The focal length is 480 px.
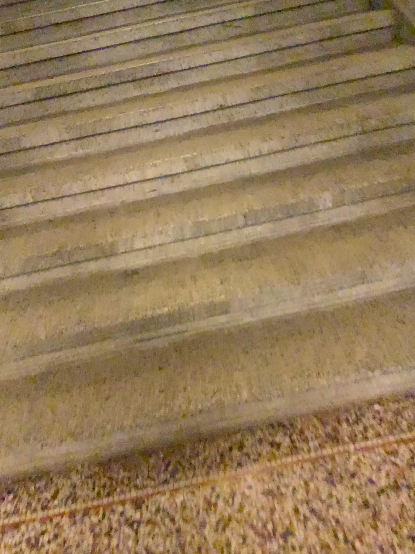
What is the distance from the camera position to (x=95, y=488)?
148 cm

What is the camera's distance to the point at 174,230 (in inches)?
75.5

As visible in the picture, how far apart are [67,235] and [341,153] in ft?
4.02

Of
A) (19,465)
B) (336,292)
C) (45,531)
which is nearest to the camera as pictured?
(45,531)

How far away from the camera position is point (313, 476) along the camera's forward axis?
1382mm

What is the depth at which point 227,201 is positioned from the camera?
2001mm

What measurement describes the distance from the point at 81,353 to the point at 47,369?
0.13 m

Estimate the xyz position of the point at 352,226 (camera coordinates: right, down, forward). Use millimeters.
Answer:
(584, -204, 1958)

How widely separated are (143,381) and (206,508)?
45 centimetres

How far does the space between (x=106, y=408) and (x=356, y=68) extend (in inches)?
78.3

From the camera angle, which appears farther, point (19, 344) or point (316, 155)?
point (316, 155)

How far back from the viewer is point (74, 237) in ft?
6.32

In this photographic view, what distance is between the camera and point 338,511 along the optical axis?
1287 mm

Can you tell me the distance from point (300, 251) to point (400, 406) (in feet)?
2.13

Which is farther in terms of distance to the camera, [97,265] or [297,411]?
[97,265]

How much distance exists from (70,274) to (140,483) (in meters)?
0.86

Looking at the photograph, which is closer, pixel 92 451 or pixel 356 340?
pixel 92 451

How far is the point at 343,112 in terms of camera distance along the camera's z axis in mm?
2227

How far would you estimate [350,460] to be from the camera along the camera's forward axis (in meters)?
1.40

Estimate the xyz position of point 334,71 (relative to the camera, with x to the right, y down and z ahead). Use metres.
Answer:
(0.63, -1.02, 2.41)

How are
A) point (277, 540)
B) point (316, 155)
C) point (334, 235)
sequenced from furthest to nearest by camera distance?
point (316, 155)
point (334, 235)
point (277, 540)

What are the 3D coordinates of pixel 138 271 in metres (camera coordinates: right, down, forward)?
(-0.27, -0.02, 1.92)

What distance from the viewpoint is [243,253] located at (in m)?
1.92
